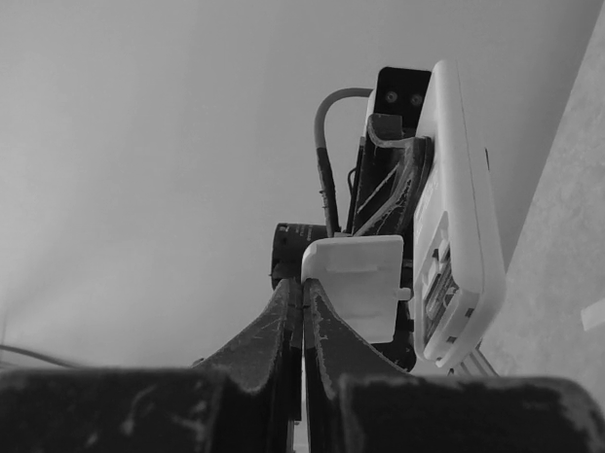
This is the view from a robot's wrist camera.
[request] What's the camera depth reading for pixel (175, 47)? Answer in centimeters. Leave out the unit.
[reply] 67.9
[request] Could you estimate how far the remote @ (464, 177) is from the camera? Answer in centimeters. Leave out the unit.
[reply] 13.9
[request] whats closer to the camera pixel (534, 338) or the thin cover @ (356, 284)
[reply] thin cover @ (356, 284)
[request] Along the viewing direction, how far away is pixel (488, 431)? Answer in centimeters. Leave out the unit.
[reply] 3.0
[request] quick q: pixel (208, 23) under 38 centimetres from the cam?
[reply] no
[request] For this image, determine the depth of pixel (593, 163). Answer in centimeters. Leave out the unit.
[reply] 52.2
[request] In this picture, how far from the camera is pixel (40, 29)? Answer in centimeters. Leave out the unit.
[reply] 68.3
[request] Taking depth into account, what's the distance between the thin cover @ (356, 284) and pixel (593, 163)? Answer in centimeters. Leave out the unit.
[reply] 52.3
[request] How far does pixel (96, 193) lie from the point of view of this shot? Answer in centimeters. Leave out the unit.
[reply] 73.9
